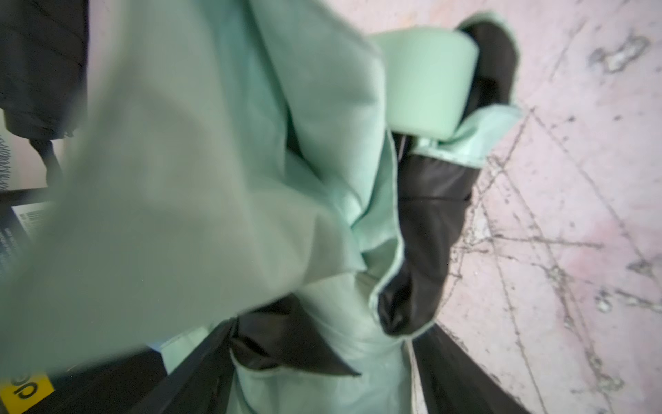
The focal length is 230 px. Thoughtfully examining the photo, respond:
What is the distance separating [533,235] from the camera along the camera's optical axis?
88 mm

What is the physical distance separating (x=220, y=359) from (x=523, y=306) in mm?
119

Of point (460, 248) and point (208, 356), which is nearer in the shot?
point (208, 356)

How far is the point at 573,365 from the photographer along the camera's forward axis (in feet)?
0.302

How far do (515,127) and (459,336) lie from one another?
3.39 inches

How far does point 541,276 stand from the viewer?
90 mm

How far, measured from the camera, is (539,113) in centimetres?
8.1

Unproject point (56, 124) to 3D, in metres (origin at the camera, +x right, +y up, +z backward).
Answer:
(-0.187, 0.050, -0.160)

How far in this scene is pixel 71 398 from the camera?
0.135 m

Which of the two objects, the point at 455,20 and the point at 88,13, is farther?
the point at 88,13

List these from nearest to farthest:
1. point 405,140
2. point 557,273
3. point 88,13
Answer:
point 405,140 → point 557,273 → point 88,13

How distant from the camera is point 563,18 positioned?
0.074m

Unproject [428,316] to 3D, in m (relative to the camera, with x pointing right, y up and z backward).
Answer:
(0.030, -0.032, -0.068)

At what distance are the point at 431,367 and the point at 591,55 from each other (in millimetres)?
111

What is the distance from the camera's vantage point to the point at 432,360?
0.270 ft

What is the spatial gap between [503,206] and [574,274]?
3.3cm

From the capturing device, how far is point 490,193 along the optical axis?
0.298 ft
